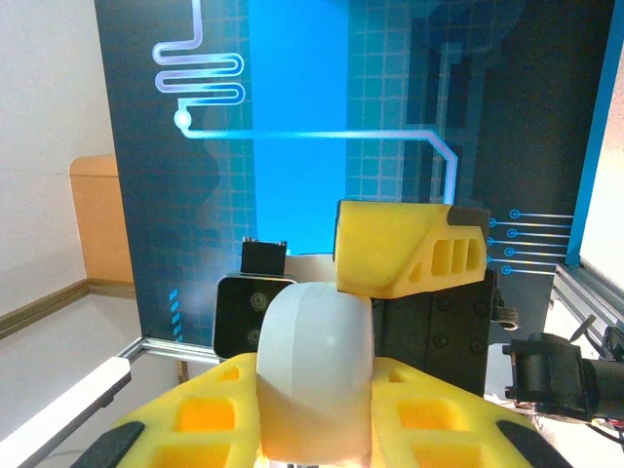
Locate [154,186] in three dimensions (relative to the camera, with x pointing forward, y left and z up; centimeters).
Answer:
(85.9, 35.9, 11.6)

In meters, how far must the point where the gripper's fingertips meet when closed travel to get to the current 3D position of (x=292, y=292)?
0.02

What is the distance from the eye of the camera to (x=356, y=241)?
10.3 centimetres

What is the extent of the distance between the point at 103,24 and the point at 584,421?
3.382 ft

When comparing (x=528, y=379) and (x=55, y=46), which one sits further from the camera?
(x=55, y=46)

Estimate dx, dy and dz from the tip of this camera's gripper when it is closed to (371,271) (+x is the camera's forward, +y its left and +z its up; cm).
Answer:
(0.5, -1.4, 2.6)

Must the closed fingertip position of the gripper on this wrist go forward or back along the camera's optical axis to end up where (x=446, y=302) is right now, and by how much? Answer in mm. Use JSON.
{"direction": "forward", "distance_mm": 71}

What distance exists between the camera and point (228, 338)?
0.18 meters

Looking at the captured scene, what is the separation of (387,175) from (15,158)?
1765 millimetres

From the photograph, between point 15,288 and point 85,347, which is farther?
point 85,347

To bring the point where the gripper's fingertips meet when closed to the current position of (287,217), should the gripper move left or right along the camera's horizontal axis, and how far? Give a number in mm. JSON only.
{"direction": "left", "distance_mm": 57}

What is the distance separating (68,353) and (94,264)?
1.612 ft

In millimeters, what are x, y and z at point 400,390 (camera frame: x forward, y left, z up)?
(73, -17, -29)

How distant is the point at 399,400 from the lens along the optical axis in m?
0.07

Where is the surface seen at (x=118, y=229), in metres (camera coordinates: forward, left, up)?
(2.054, 1.054, 0.045)

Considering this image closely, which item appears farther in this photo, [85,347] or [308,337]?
[85,347]

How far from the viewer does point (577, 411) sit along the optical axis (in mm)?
391

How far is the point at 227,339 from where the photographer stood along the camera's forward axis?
184mm

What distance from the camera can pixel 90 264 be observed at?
216.5 cm

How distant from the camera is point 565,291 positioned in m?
0.65

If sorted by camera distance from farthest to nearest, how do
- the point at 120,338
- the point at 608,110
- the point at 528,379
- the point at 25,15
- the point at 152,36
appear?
the point at 120,338 > the point at 25,15 > the point at 152,36 > the point at 608,110 > the point at 528,379

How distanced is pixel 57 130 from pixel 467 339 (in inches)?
88.57

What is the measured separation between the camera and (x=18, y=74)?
164.9 cm

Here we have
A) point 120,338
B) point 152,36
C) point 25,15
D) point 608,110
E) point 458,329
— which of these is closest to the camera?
point 458,329

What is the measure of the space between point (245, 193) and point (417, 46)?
43.2cm

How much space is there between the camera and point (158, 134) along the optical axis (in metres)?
0.82
